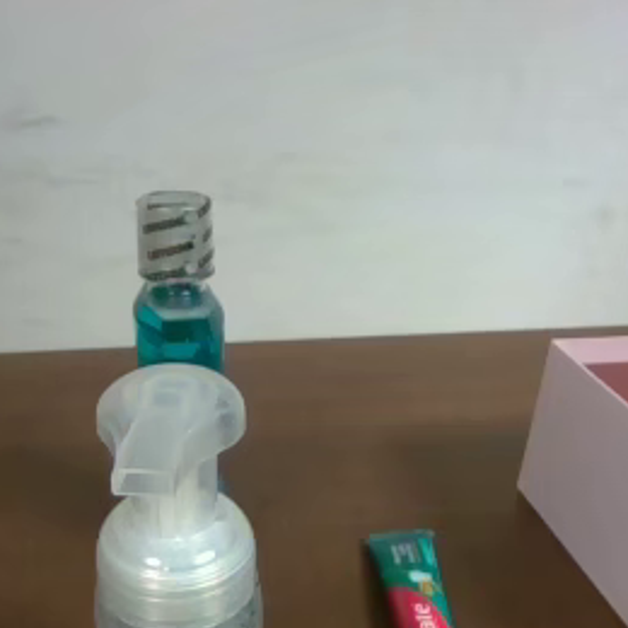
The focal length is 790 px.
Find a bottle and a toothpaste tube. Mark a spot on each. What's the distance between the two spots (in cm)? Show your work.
Bottle: pixel (182, 617), depth ≈ 17.8 cm
Toothpaste tube: pixel (402, 549), depth ≈ 37.6 cm
Gap across the image ≈ 8.8 cm
Depth gap = 37.6 − 17.8 = 19.8 cm
Total distance = √(gap across the image² + depth gap²) = √(8.8² + 19.8²) = 21.7 cm
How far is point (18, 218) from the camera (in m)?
0.569
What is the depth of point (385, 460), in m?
0.475
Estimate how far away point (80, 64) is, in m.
0.527
